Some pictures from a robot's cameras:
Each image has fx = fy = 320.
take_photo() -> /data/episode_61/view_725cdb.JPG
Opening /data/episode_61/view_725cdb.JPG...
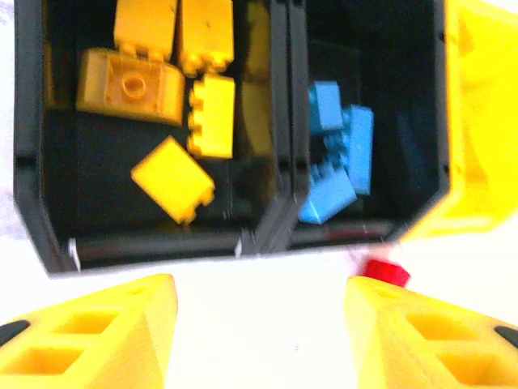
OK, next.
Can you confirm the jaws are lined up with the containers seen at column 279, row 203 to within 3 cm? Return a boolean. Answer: true
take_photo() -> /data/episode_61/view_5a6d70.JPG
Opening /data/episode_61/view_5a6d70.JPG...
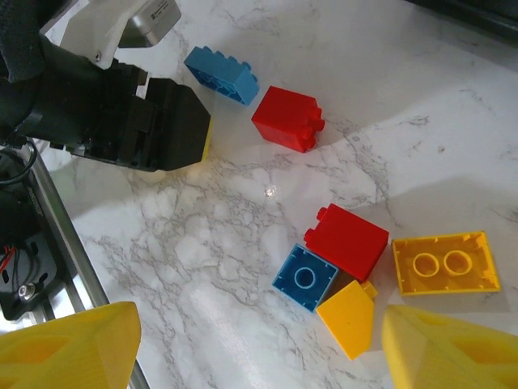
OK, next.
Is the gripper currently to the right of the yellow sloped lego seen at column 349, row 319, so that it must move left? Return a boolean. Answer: false
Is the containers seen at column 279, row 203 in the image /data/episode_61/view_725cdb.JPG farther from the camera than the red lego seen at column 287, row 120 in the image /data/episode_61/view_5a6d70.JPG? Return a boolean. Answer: false
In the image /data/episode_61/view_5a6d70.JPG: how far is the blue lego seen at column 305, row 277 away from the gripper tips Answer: around 11.2 cm
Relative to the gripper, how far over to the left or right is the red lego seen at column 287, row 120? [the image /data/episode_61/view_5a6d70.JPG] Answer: right by 1.8 cm
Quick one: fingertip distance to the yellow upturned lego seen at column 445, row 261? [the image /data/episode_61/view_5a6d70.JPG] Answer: around 13.1 cm
